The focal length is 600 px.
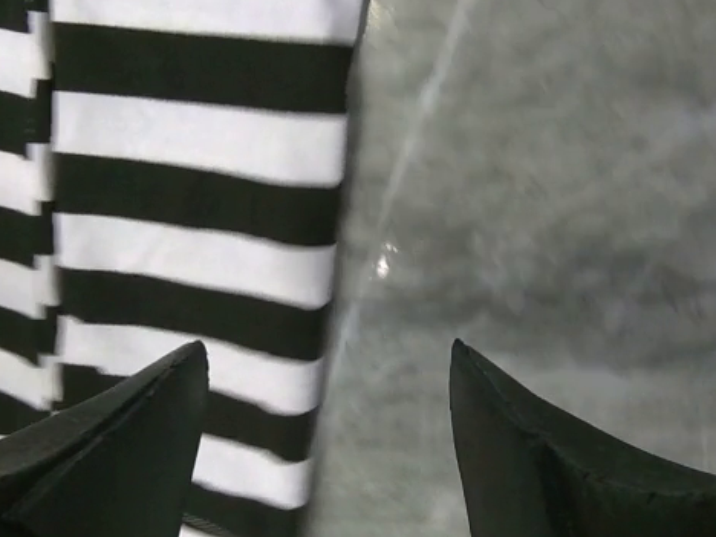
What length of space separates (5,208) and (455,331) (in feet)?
0.51

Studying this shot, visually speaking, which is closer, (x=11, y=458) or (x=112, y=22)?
(x=11, y=458)

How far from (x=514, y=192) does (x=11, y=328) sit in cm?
18.4

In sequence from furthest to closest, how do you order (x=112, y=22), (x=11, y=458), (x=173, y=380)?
(x=112, y=22) > (x=173, y=380) > (x=11, y=458)

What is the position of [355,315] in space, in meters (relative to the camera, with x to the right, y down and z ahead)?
(-0.001, 0.015, 0.192)

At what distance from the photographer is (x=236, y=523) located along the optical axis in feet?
0.74

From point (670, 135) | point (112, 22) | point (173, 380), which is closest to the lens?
point (173, 380)

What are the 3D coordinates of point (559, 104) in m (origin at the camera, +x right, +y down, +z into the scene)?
(0.053, -0.043, 0.162)

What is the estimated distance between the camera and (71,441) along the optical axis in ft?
0.28

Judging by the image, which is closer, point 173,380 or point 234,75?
point 173,380

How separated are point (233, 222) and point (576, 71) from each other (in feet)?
0.35

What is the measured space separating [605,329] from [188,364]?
0.388 feet

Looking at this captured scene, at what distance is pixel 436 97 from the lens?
0.17 meters

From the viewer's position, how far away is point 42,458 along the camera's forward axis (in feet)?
0.26

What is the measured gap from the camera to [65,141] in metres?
0.19

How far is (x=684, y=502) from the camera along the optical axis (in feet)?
0.15

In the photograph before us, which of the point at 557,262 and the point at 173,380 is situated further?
the point at 557,262

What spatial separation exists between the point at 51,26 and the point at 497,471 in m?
0.18

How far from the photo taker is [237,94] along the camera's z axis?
0.574 feet

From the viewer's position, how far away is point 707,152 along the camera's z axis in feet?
0.52

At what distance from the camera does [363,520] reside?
21.6cm

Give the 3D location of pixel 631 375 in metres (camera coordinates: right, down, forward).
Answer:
(0.081, 0.032, 0.178)

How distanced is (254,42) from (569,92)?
0.09 metres
